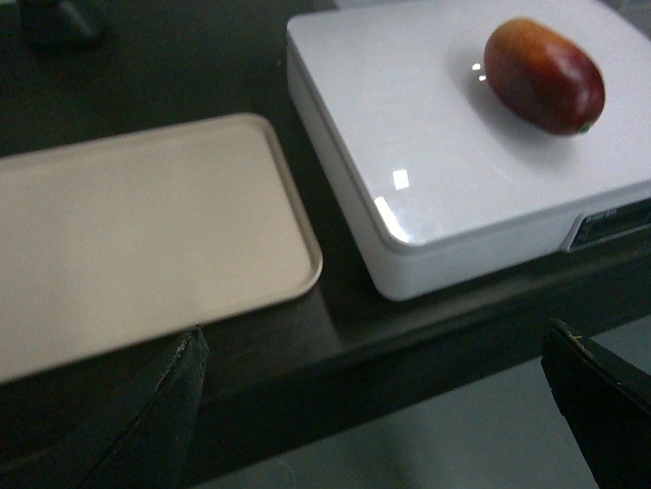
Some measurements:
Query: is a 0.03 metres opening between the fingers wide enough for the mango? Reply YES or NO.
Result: NO
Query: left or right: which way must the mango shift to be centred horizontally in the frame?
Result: left
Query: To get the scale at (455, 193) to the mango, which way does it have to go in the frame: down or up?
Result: up
